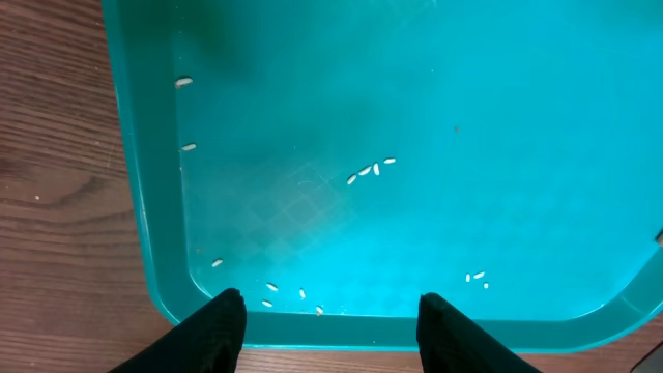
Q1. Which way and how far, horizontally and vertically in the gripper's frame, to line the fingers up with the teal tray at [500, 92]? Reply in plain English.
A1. It's 71 millimetres to the right and 46 millimetres up.

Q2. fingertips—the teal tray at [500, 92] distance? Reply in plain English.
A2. Close to 112 millimetres.

